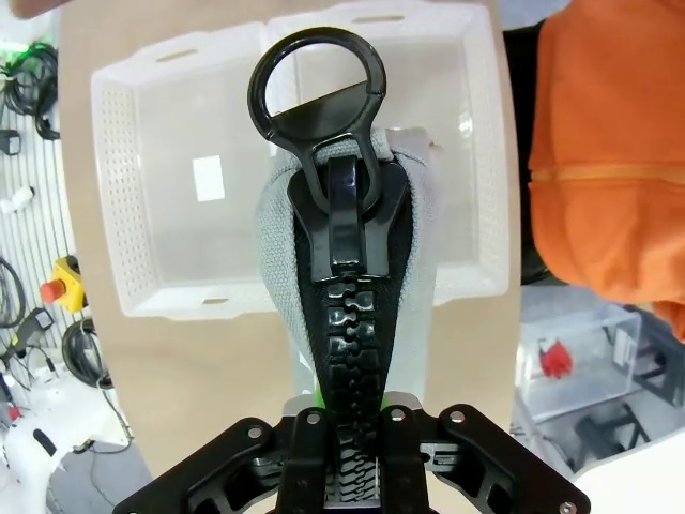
Estimate the true distance between the point at (230, 291) and the point at (118, 378). Give it in centimeters. Reply in plain English.
=> Straight-line distance, the point at (230, 291) to the point at (118, 378): 27.4 cm.
Estimate the true distance between the point at (615, 324) and the point at (489, 146). Give it in centimeters. Reply in plain English.
=> Straight-line distance, the point at (615, 324) to the point at (489, 146): 139.0 cm.
Estimate the true distance between the point at (563, 442) and the point at (171, 337). Give it in centimeters. Reply in plain English.
=> Straight-line distance, the point at (563, 442) to the point at (171, 337): 172.8 cm.
Say the depth of the point at (171, 337). Give it in centimeters. Answer in a sentence.
=> Relative to the camera, the point at (171, 337) sits at a depth of 48.6 cm.
Distance of the point at (615, 324) from the lens in centimeters? Answer in a sentence.
=> In this image, the depth of the point at (615, 324) is roughly 130.5 cm.
Work out which of the point at (563, 442) and the point at (230, 291) is closer to the camera. Answer in a sentence.
=> Looking at the point at (563, 442) and the point at (230, 291), what sits nearer the lens is the point at (230, 291).
